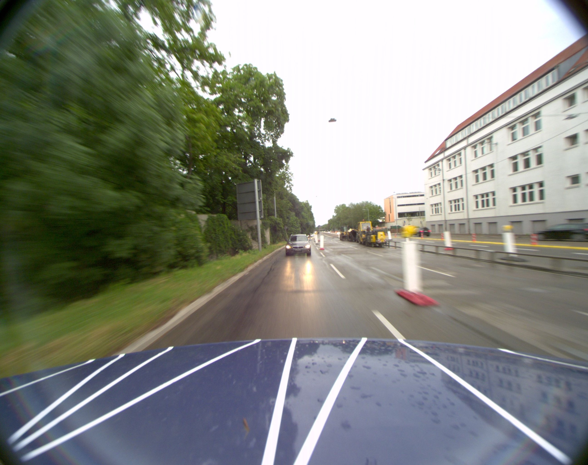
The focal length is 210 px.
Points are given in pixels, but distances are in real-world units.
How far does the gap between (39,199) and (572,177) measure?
1389 inches

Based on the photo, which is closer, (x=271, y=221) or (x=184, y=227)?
(x=184, y=227)

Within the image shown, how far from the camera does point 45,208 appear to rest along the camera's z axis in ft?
13.3

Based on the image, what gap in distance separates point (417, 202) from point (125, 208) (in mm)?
87252

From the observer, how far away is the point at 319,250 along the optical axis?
1911cm

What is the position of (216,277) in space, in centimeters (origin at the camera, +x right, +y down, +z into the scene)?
(-271, 145, 711)

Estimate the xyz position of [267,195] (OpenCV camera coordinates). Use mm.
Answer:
(-3893, -5470, 28677)

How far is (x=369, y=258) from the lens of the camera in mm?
13117

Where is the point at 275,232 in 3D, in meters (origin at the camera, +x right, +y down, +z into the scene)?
(-3.34, -0.37, 35.12)

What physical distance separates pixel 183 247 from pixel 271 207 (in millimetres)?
33345

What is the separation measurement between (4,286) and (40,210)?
1931 mm

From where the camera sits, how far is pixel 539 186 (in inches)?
897

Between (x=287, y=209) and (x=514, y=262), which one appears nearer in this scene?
(x=514, y=262)

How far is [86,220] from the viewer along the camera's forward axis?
4.52 meters

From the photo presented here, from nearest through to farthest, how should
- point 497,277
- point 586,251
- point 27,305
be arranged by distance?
1. point 27,305
2. point 497,277
3. point 586,251

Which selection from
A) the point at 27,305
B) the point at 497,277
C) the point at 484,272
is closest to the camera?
the point at 27,305

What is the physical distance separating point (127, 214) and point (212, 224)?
464 inches

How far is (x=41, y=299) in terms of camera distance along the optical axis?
16.7ft

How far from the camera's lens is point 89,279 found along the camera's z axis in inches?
220

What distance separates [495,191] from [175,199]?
124 feet

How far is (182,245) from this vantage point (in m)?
8.34

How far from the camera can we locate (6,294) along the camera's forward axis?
15.6 ft

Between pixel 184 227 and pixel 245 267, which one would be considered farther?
pixel 184 227
